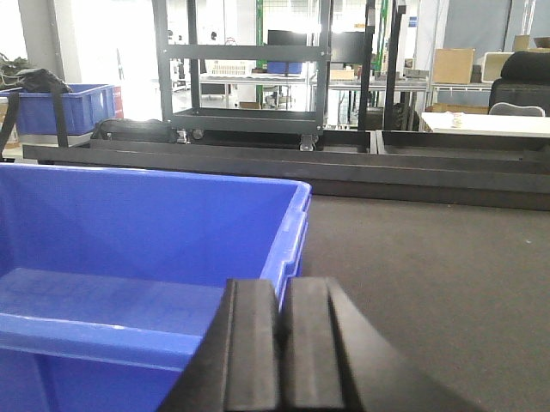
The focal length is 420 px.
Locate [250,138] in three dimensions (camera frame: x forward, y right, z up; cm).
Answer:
(182.7, -10.6, 23.4)

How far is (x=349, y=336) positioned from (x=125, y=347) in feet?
0.715

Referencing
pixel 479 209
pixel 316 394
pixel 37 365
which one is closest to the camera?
pixel 316 394

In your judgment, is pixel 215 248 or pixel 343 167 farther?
pixel 343 167

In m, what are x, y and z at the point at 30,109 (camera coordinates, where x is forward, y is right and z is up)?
(1.596, -0.903, 0.311)

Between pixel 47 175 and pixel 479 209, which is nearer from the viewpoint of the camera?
pixel 47 175

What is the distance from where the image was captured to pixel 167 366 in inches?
10.31

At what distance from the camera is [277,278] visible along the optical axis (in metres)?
0.314

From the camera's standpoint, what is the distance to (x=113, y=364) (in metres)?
0.285

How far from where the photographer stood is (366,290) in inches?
25.07

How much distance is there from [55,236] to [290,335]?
627 mm

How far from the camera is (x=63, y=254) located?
2.078 ft

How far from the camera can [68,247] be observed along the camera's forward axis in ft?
2.063

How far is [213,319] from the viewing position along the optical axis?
97mm

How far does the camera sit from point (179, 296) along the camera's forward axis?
586mm

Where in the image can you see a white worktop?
[486,125]

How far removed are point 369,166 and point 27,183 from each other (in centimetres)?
70.2

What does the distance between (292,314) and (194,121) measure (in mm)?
1771
